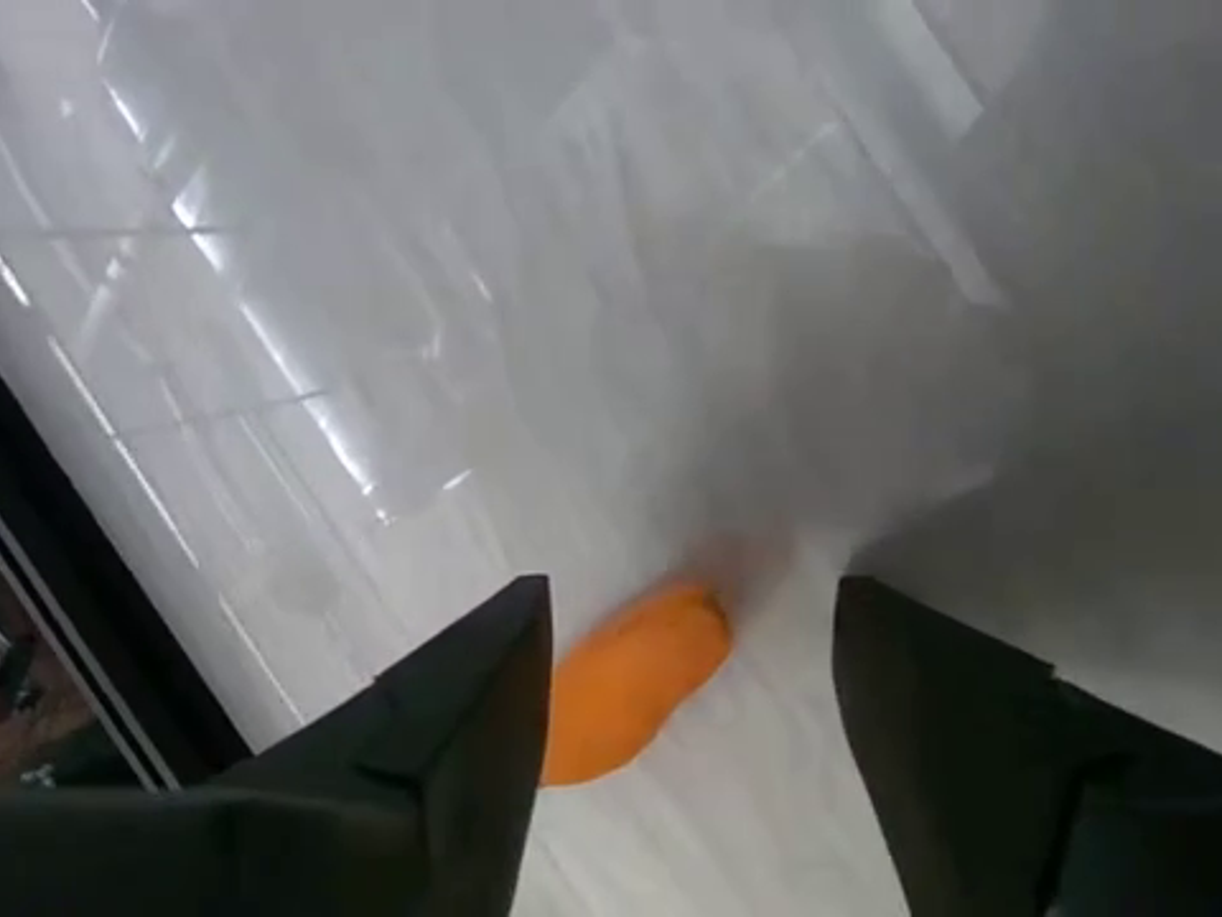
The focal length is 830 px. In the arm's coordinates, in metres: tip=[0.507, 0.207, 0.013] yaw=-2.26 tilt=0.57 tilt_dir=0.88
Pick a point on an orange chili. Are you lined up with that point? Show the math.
Orange chili: pixel (627, 686)
Going straight down, the gripper lands at: (719, 601)
Gap right in the picture ≈ -0.008 m
Gap up in the picture ≈ -0.012 m
Picture right, in the arm's axes = (cos(yaw), sin(yaw)) = (cos(-2.26), sin(-2.26)) = (-0.636, -0.772)
Picture up, in the arm's axes = (-sin(yaw), cos(yaw)) = (0.772, -0.636)
Move = gap right · picture right + gap up · picture up = -0.008 · (-0.636, -0.772) + (-0.012) · (0.772, -0.636) = (-0.004, 0.014) m
Target = tip + move = (0.507, 0.207) + (-0.004, 0.014) = (0.503, 0.221) m
Distance to move = √((-0.004)² + 0.014²) = 0.015 m
Lined up (within 0.02 m)? 0.015 < 0.02, so yes
